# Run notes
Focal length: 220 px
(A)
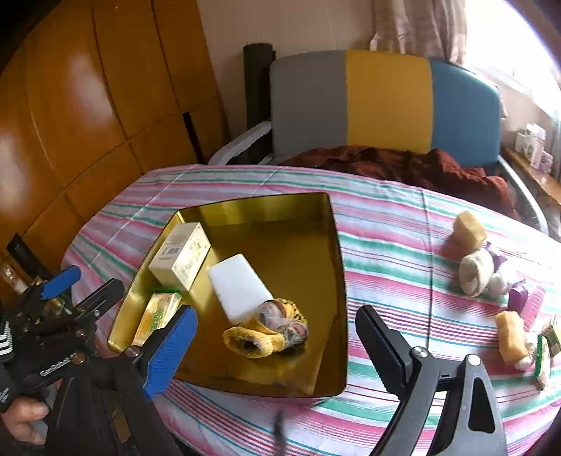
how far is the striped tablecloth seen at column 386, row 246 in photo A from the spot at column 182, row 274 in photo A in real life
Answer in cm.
Approximately 30.1 cm
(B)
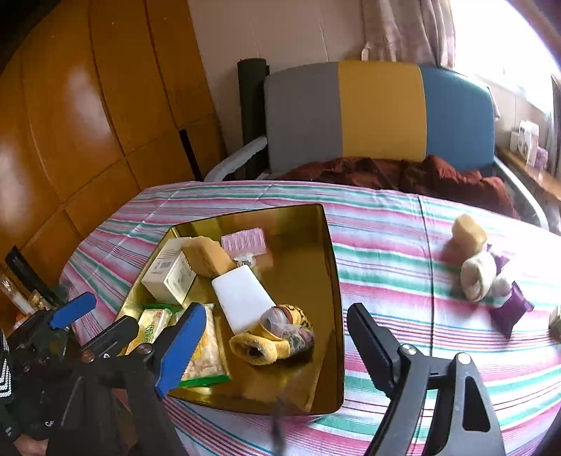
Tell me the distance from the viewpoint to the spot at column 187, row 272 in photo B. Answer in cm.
Approximately 30.5 cm
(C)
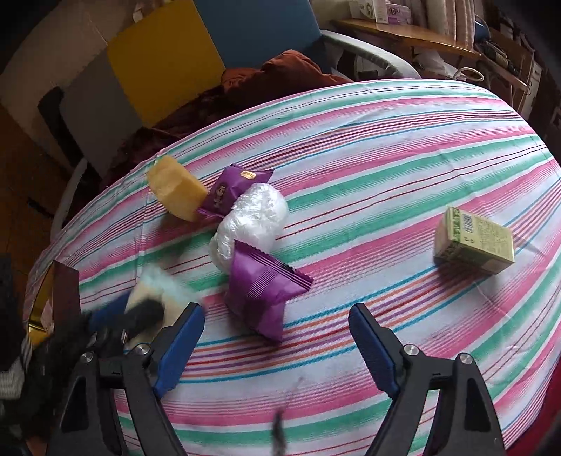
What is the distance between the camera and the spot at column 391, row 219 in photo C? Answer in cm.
Approximately 16.0 cm
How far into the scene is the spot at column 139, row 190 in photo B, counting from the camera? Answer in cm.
Approximately 89.6 cm
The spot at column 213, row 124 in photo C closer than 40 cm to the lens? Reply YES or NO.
YES
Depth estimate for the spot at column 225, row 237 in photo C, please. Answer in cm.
Approximately 14.4 cm
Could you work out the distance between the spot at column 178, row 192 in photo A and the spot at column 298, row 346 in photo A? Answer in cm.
Approximately 51.1 cm
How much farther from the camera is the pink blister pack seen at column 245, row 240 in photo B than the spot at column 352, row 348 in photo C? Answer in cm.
19.6 cm
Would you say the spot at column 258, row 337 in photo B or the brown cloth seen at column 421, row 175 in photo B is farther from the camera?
The brown cloth seen at column 421, row 175 in photo B
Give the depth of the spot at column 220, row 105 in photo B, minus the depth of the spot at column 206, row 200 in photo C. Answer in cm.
103.0 cm
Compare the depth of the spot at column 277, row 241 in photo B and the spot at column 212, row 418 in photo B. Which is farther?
The spot at column 277, row 241 in photo B
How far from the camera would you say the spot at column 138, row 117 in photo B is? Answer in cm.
Approximately 77.2 cm
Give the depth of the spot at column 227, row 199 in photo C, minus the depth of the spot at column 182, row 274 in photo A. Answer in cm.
-10.4 cm
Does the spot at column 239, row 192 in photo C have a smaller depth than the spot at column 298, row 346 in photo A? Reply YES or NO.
YES
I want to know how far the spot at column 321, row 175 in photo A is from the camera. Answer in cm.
Approximately 46.6 cm
